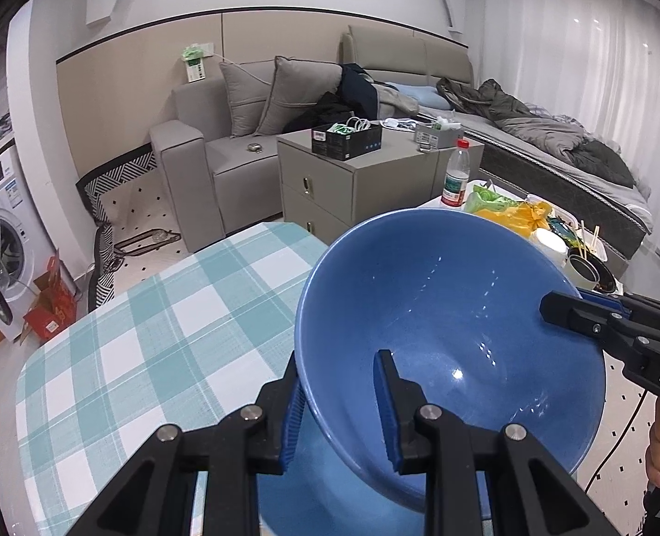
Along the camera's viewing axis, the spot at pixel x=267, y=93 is 1.33 meters out.
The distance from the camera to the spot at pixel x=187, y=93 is 1.23 meters.
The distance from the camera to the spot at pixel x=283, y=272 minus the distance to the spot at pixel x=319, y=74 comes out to -0.76 meters.
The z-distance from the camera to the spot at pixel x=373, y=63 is 1.76 meters.
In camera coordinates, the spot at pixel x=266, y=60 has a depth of 1.31 meters.
